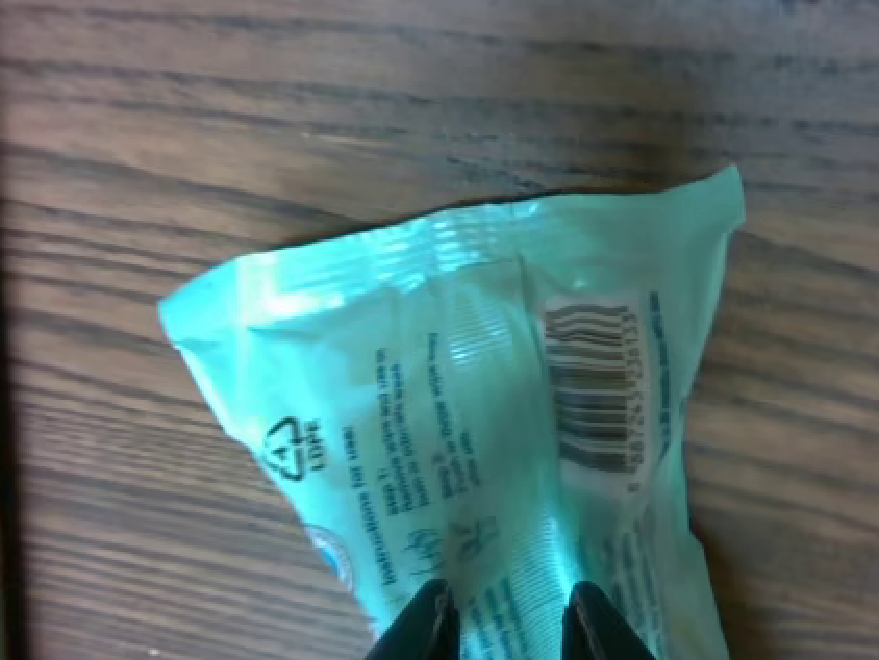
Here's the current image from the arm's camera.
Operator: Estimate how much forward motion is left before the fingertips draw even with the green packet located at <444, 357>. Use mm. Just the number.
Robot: 17
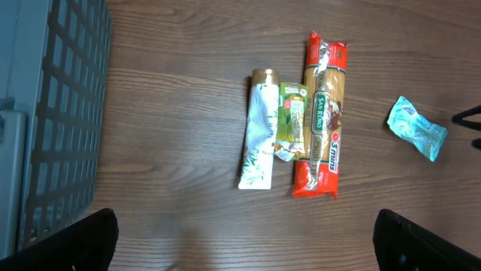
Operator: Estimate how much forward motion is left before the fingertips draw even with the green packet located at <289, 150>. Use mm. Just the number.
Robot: 302
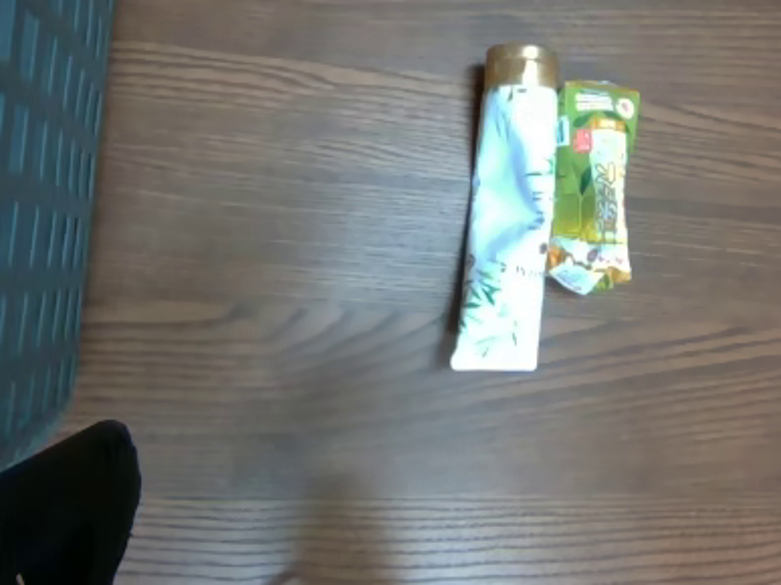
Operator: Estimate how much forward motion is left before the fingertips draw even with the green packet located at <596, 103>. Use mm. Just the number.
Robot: 354
